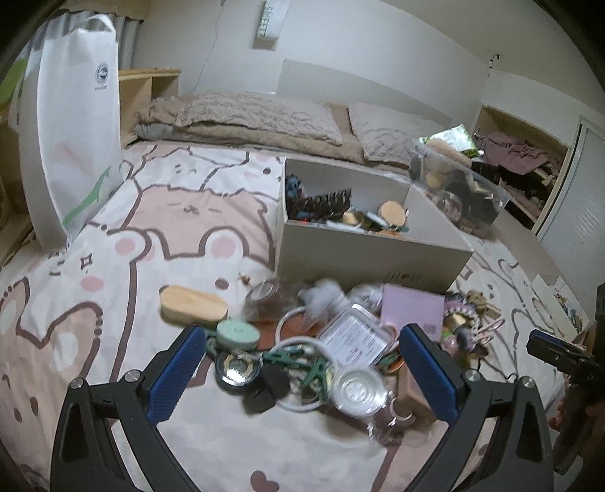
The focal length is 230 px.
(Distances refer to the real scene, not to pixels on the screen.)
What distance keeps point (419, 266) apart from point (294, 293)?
0.187 metres

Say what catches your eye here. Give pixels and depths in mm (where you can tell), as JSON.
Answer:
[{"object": "clear round lid", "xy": [357, 390]}, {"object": "mint disc", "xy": [238, 333], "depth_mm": 238}, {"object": "clear bin", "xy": [458, 197]}, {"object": "white tote bag", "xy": [72, 125]}, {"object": "lilac card", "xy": [412, 309], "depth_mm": 279}, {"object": "open white box", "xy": [373, 256], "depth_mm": 291}]

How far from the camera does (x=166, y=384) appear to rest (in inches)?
2.64

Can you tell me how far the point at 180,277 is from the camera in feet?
1.000

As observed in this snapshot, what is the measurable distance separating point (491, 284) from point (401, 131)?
2.693ft

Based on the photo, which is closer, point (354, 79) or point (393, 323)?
point (393, 323)

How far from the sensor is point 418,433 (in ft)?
0.611

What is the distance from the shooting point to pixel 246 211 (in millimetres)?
469

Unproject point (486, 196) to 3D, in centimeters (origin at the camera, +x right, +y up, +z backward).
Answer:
(61.2, 20.7, -55.7)

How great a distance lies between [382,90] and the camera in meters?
1.037

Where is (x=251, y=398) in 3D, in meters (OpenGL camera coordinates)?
(-0.049, -0.139, -0.200)

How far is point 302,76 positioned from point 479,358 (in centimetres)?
137.9

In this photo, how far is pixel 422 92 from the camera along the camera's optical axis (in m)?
1.034

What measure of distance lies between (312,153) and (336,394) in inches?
33.93

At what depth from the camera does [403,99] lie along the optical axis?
3.522 ft

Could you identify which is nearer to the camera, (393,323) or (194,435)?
(194,435)

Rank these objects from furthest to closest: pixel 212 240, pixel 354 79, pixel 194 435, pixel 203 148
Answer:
pixel 354 79
pixel 203 148
pixel 212 240
pixel 194 435

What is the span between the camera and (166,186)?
47.4 cm
